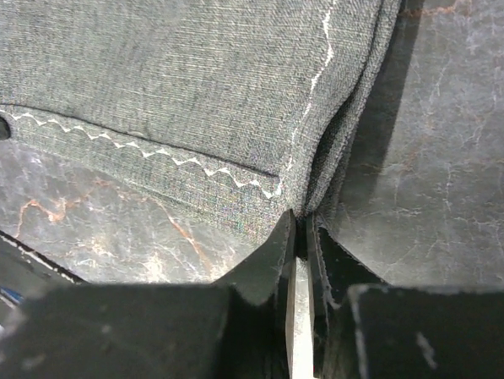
Check whether the dark grey stitched cloth napkin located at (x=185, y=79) sits less than 4 centimeters away from the jaw tips.
A: Yes
B: No
-> B
